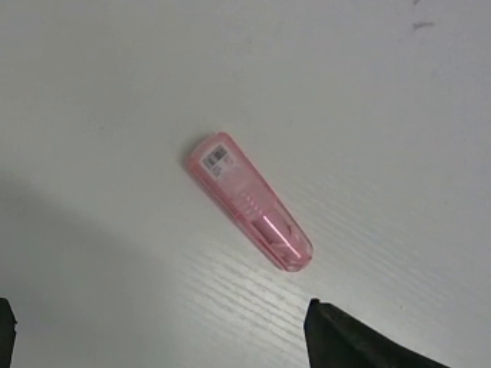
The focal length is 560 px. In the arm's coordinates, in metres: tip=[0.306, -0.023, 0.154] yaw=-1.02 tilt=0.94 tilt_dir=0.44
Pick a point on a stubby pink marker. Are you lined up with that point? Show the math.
Stubby pink marker: at (224, 171)
Going straight down, the gripper lands at: (129, 297)
Gap right in the picture ≈ 0.048 m
Gap up in the picture ≈ 0.065 m
Picture right, in the arm's axes = (cos(yaw), sin(yaw)) = (cos(-1.02), sin(-1.02)) = (0.523, -0.852)
Picture up, in the arm's axes = (-sin(yaw), cos(yaw)) = (0.852, 0.523)
Move = gap right × picture right + gap up × picture up = 0.048 × (0.523, -0.852) + 0.065 × (0.852, 0.523) = (0.080, -0.007) m
Target = tip + move = (0.306, -0.023) + (0.080, -0.007) = (0.386, -0.030) m
Distance to move = √(0.080² + (-0.007)²) = 0.080 m
Lined up (within 0.02 m)? 0.080 ≥ 0.02, so no
